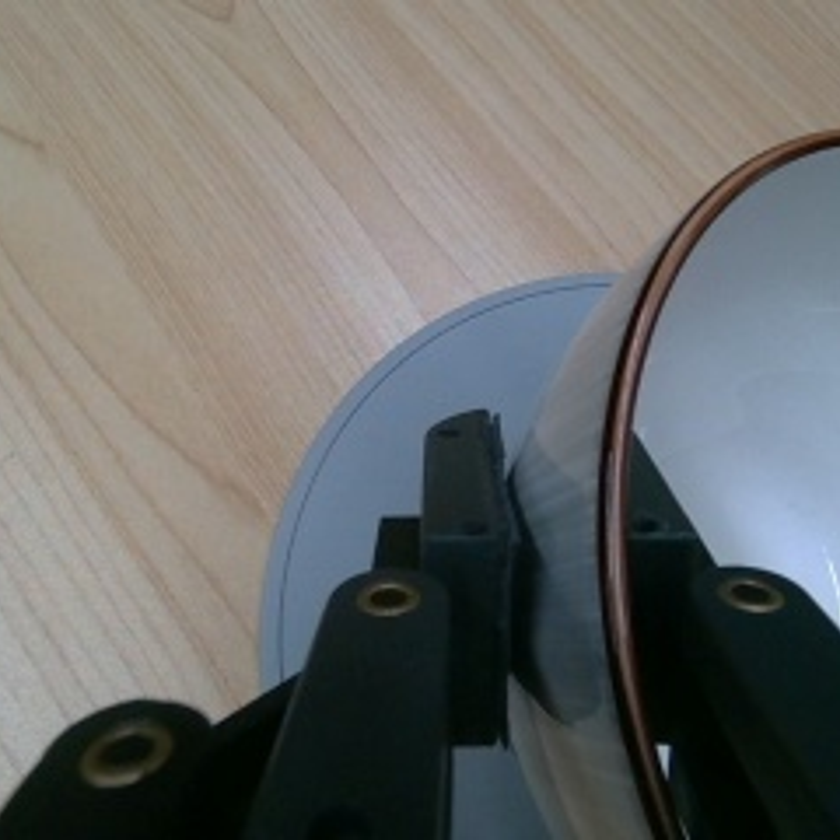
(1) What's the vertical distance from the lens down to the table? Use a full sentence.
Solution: The lens's height over the table is 6.0 inches.
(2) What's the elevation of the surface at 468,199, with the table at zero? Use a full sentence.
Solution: Relative to the table, the height of the surface at 468,199 is 0.0 inches.
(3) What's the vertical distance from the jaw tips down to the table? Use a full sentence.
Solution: The fingertips are 2.0 inches off the table.
